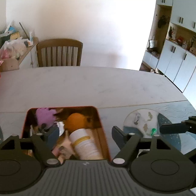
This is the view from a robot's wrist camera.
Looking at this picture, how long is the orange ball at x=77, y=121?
The physical length of the orange ball at x=77, y=121 comes to roughly 0.057 m.
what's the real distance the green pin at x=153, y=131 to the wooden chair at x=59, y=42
The actual distance between the green pin at x=153, y=131 and the wooden chair at x=59, y=42 is close to 1.051 m.
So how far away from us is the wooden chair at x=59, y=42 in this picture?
The wooden chair at x=59, y=42 appears at a camera distance of 0.977 m.
